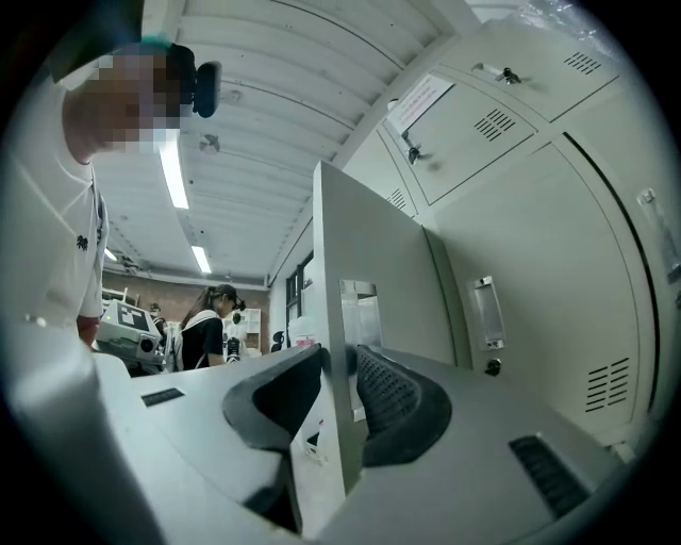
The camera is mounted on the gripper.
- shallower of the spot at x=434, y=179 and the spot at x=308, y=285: the spot at x=434, y=179
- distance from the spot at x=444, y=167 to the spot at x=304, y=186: 1961 mm
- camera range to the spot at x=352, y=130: 1296 mm
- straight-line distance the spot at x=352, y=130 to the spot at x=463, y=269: 1751 mm
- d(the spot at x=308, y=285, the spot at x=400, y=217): 2903 mm
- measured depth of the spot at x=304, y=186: 1902 mm
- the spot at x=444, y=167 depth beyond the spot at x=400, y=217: 52 mm
